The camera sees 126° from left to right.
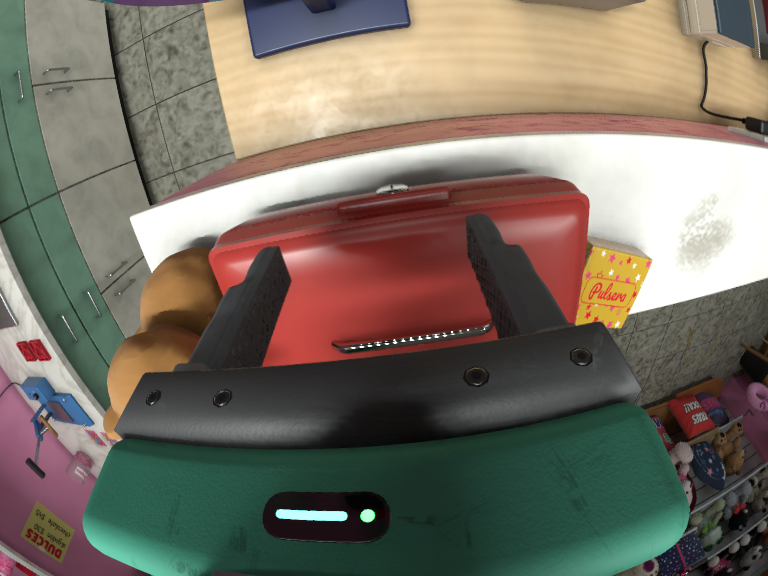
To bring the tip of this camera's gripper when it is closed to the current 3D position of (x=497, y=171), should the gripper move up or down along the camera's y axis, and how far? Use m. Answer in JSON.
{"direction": "up", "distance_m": 0.075}

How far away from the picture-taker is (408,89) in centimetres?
42.9

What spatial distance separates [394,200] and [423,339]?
0.292ft

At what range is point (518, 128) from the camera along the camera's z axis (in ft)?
0.924

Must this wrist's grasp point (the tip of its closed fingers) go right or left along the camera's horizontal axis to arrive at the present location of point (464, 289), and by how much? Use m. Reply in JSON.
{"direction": "right", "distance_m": 0.054}

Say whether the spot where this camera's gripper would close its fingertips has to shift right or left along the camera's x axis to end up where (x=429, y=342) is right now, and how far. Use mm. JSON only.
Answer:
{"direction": "right", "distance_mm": 34}

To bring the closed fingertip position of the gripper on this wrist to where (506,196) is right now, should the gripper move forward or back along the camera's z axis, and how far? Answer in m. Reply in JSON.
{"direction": "forward", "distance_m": 0.042}

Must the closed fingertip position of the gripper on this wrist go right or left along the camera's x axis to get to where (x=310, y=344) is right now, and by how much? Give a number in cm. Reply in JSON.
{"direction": "left", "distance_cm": 4.6}

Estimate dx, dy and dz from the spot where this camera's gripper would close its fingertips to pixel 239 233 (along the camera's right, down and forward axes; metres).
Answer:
(-0.090, -0.019, 0.062)

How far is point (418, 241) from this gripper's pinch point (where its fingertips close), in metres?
0.051

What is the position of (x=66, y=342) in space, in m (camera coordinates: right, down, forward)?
(-1.012, 0.174, 0.772)

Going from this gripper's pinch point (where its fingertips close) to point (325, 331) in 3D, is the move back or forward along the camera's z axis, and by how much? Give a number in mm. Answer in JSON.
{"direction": "forward", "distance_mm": 75}

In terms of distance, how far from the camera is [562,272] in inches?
8.08

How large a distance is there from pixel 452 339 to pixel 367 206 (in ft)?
0.328

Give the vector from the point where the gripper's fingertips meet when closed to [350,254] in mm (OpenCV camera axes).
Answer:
(-15, -2, 47)

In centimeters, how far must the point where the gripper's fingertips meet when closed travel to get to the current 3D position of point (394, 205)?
6.1

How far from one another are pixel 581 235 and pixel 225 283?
23.0 centimetres

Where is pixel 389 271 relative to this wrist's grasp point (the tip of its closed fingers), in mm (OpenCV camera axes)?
(8, 7, 53)

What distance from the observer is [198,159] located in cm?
128.0

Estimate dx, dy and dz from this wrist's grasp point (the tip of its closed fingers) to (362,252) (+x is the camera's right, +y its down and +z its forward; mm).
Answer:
(-8, -3, 47)
